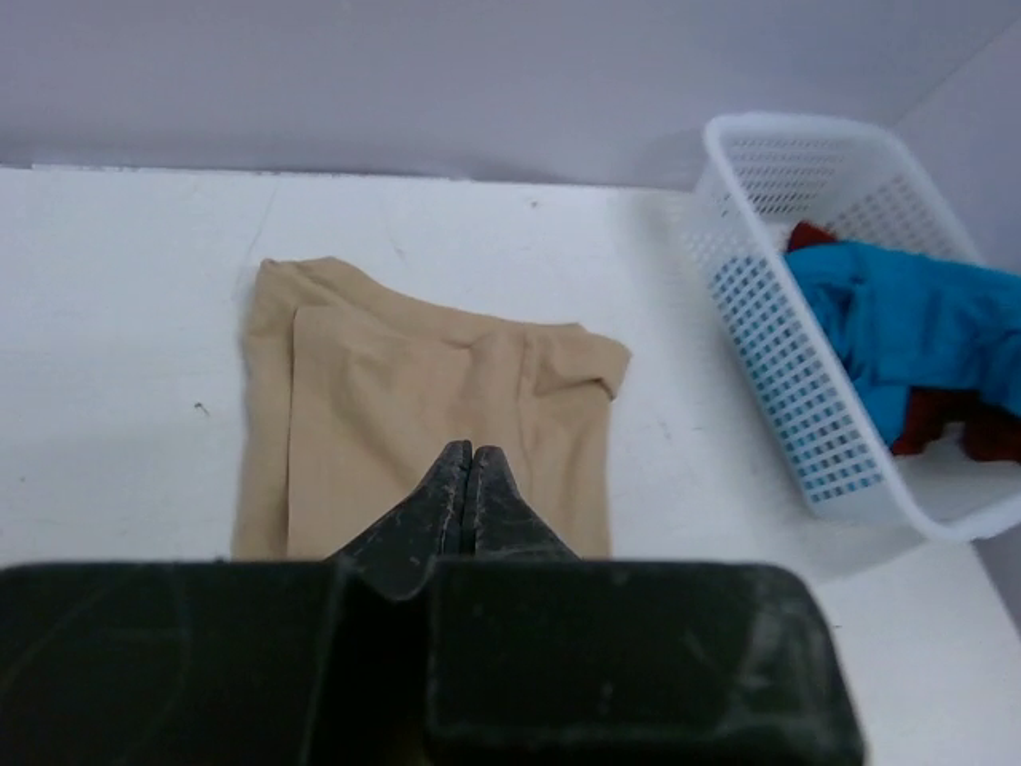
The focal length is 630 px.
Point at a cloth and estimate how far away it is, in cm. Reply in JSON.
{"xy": [367, 375], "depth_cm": 38.9}
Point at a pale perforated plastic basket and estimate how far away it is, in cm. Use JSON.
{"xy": [777, 171], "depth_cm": 56.4}
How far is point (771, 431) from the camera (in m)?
0.497
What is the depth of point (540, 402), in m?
0.432
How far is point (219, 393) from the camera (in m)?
0.356
